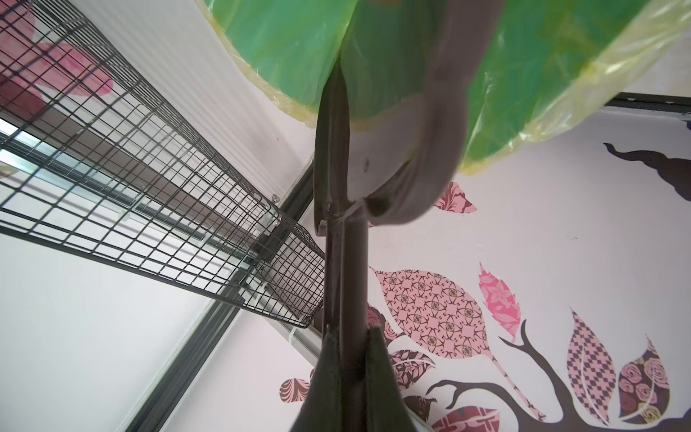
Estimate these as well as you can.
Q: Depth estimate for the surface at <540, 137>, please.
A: The surface at <540, 137> is at a depth of 104mm.
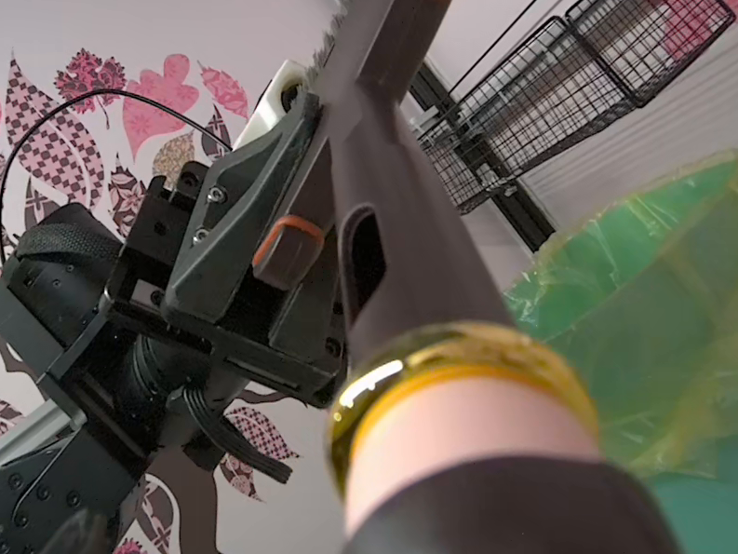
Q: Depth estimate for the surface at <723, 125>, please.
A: The surface at <723, 125> is at a depth of 653mm.
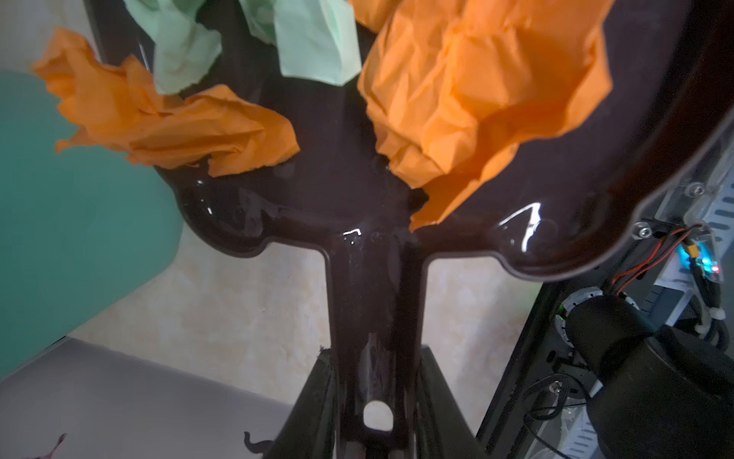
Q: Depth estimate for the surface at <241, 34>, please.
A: The surface at <241, 34> is at a depth of 89mm.
